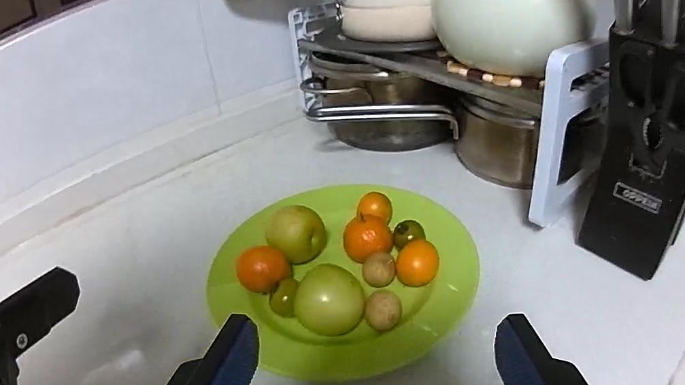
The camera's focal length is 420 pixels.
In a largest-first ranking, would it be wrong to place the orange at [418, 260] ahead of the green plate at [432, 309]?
yes
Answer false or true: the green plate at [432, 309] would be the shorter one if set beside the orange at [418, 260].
false
